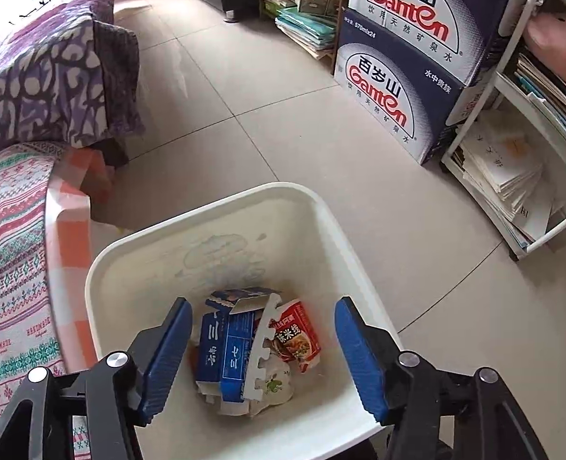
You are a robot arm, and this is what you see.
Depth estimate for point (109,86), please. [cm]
The camera is 37.9 centimetres from point (109,86).
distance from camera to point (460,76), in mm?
The depth is 404 millimetres.
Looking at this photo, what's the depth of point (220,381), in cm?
Close to 32.0 centimetres.
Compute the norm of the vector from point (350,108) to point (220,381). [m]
About 0.675 metres apart.
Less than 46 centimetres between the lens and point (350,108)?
No
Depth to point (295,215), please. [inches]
10.8 inches.
